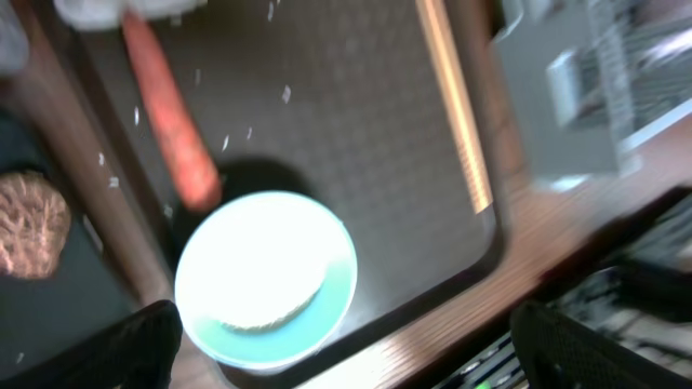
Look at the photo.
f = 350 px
To set a sponge in the same half of the image as the carrot, should the robot put it in the right or left half?
[1] left
[2] right
1
Which way should the gripper move sideways to bump into the carrot, left or right, from the camera's view?
[1] left
[2] right
1
